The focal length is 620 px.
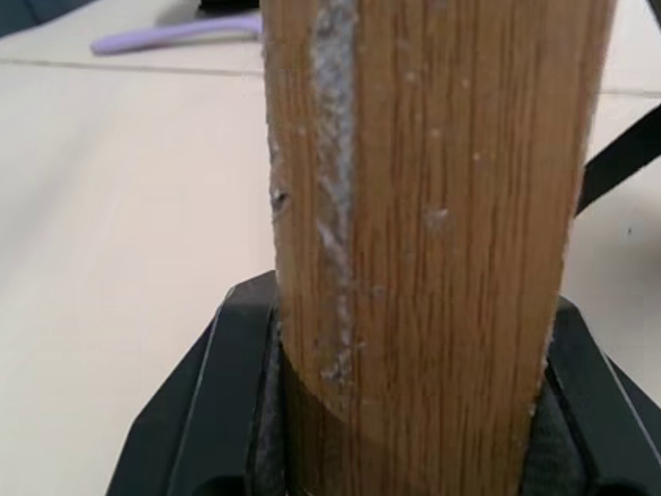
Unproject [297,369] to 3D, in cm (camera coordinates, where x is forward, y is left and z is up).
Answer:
(6.7, 0.4, -1.3)

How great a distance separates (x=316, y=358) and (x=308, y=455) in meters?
0.014

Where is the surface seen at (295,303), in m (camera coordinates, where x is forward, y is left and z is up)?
(0.065, 0.004, -0.006)

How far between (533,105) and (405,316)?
0.023 m

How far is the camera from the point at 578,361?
0.067m

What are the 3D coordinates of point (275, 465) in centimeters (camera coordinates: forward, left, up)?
(6.6, 0.6, -2.3)

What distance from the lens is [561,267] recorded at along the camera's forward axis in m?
0.063

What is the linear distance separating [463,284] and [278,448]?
27mm

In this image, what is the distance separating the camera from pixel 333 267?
61 mm

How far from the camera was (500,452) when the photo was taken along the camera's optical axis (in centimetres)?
6.6

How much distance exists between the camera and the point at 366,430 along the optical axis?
0.066 m

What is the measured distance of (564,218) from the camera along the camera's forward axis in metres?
0.062

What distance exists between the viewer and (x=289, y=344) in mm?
67

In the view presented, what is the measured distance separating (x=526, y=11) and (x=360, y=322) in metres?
0.032

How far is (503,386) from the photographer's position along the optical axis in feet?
0.207

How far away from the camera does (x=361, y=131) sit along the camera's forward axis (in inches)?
2.30
